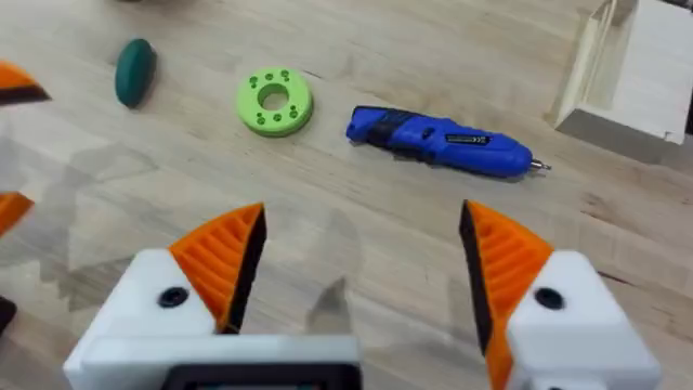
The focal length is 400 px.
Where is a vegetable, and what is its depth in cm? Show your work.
Pixel: (135, 73)
Edges: (124, 105), (144, 39)
Apparent size = √((144 − 124)² + (105 − 39)²) = 69 px
True size ≈ 8.8 cm
Distance from the camera = focal length × true size / apparent size = 400 × 8.8 / 69 = 51.0 cm
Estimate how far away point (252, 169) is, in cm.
46.3
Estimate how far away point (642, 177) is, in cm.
45.6
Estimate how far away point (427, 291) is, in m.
0.416
